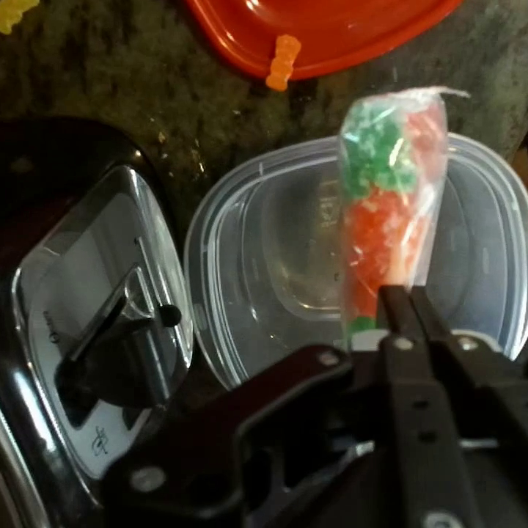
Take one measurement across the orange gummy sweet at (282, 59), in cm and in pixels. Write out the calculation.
Physical span ≈ 3.0 cm
Opposite edges: (273, 89), (291, 35)
Apparent span = √((291 − 273)² + (89 − 35)²) = 57 px
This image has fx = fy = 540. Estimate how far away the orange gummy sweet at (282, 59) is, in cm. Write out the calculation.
Distance from the camera = focal length × physical span / apparent span = 540 × 3.0 / 57 = 28.4 cm
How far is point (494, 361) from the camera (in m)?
0.121
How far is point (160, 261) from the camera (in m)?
0.292
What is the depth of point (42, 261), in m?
0.196
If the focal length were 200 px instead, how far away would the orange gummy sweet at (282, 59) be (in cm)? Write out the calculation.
Distance from the camera = focal length × physical span / apparent span = 200 × 3.0 / 57 = 10.5 cm
